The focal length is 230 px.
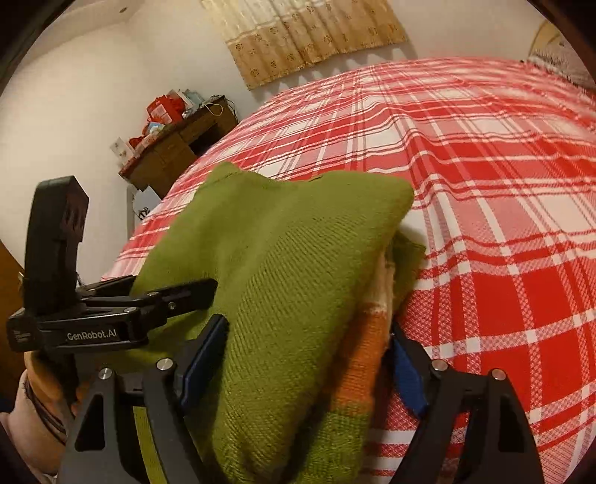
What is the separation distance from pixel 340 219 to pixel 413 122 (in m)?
0.224

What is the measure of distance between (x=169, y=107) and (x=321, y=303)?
8.096ft

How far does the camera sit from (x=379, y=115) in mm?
263

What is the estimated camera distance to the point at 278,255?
103mm

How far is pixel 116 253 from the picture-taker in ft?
4.838

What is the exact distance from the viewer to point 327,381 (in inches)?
3.03

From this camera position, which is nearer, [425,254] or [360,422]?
[360,422]

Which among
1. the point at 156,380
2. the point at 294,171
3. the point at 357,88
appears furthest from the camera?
the point at 357,88

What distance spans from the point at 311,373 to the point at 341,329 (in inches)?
0.77

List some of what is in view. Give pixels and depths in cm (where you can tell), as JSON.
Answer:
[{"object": "patterned curtain", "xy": [306, 33]}, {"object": "wooden cabinet", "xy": [174, 148], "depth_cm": 143.6}, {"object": "garment", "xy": [282, 268], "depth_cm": 9.8}]

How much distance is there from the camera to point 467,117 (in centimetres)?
18.8

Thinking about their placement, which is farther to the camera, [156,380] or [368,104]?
[368,104]

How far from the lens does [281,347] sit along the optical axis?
78 millimetres

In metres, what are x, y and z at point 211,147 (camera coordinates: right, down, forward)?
(-0.276, -0.335, 0.615)

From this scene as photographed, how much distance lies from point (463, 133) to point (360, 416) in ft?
0.878

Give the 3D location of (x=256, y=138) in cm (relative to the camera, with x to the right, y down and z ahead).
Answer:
(-9.5, -24.9, 43.5)

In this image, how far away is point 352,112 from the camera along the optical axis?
1.026 ft

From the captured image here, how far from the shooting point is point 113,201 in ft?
4.723
